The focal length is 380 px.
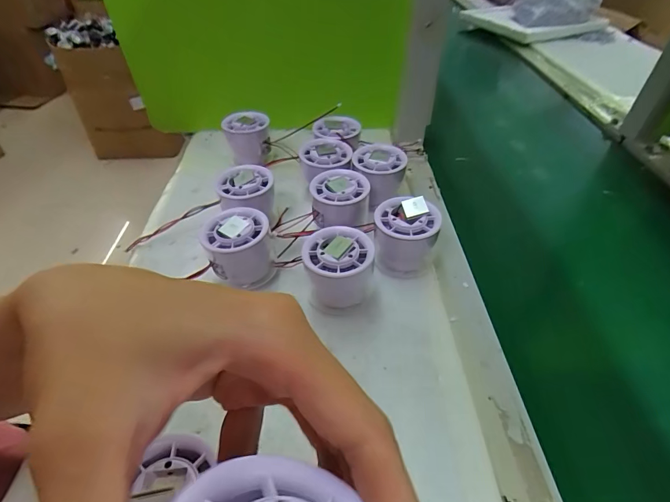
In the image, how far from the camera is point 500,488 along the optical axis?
0.760ft

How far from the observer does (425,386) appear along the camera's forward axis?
0.277m

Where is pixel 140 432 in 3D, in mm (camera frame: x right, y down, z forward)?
(-48, 45, 94)

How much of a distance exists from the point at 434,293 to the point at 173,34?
15.14 inches

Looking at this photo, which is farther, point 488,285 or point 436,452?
point 488,285

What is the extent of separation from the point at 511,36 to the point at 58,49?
75.43 inches

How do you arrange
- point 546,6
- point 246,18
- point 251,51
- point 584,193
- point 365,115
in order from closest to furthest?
1. point 246,18
2. point 251,51
3. point 365,115
4. point 584,193
5. point 546,6

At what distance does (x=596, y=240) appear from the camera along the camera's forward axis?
78.6cm

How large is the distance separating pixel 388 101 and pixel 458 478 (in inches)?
14.54

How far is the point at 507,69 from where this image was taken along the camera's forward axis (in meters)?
1.040

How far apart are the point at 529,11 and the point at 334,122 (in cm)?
81.0

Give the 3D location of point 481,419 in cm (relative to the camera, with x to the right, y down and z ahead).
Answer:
(10.2, 11.8, 26.3)

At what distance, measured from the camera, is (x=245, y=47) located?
1.069ft

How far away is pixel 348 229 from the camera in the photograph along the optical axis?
0.321 meters

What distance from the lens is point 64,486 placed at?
0.081 metres

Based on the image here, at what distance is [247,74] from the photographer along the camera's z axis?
381 mm

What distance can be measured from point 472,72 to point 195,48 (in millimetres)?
895

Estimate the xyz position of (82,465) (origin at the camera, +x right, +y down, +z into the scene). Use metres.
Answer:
(-0.055, 0.047, 0.084)

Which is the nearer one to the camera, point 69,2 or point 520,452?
point 520,452

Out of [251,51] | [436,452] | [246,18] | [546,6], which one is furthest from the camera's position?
[546,6]

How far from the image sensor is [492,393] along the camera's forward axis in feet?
0.906

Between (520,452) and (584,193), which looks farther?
(584,193)

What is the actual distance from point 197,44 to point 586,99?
659mm
